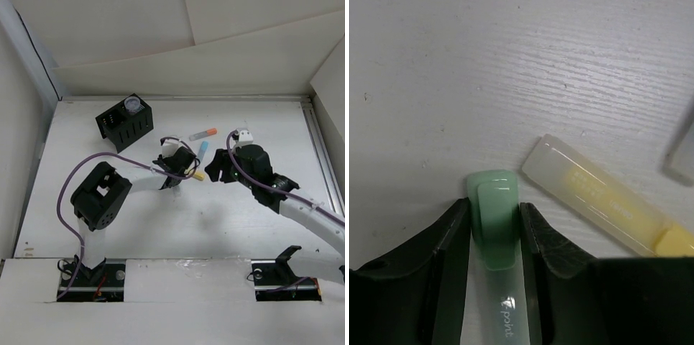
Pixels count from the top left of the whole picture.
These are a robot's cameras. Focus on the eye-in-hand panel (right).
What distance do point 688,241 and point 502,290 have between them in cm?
9.6

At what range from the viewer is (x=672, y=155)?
0.162 m

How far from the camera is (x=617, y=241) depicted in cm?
16.3

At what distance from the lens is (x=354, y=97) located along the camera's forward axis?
0.465 feet

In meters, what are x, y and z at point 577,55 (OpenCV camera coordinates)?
(0.028, -0.058, 0.152)

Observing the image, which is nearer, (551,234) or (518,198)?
(551,234)

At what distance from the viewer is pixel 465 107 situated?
148mm

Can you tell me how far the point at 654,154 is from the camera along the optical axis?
161 mm

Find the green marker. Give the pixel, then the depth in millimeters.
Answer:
(494, 220), 140 millimeters

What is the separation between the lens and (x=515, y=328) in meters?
0.160

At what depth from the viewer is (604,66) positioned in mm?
154

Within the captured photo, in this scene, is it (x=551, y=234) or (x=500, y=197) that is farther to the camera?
(x=500, y=197)

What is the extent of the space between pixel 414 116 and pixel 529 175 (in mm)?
62

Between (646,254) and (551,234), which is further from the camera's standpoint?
(646,254)

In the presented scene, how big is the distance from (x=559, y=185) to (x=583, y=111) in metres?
0.040

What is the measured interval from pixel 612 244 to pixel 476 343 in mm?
89

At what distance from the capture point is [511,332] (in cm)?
16.0

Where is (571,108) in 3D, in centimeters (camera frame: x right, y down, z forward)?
(2.5, -3.2, 15.4)
